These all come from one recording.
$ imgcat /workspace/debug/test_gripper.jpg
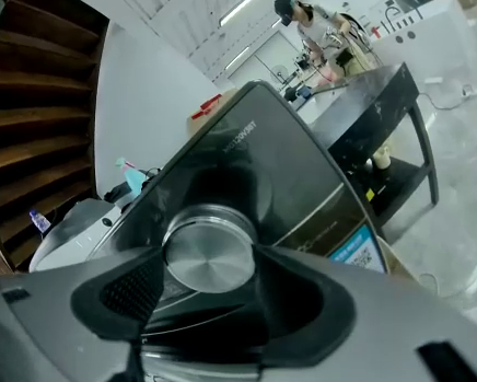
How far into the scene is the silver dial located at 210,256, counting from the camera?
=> 10.8 cm.
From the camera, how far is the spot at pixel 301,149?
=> 10.4 cm.
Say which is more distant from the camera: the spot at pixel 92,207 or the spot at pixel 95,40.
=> The spot at pixel 95,40.
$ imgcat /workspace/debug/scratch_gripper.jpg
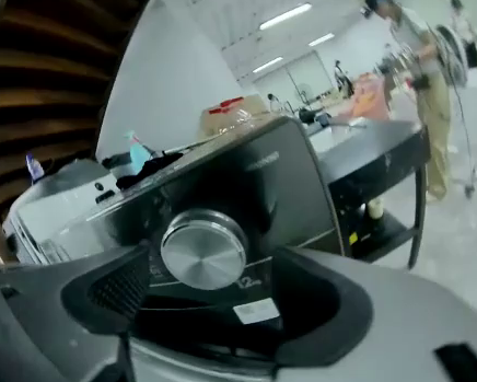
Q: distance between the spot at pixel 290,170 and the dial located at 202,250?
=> 8.3 cm.
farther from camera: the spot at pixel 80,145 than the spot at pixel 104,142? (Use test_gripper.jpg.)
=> No.
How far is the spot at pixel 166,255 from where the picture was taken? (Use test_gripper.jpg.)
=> 10.4 cm.
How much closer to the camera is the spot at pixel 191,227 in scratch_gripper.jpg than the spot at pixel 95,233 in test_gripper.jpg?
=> 42.9 cm.
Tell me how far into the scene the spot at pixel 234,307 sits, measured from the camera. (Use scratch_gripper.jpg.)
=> 15.7 cm.
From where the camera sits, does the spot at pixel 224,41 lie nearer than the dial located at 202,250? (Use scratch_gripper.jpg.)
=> No.
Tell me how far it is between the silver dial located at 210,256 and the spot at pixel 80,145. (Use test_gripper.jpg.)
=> 191.2 cm.
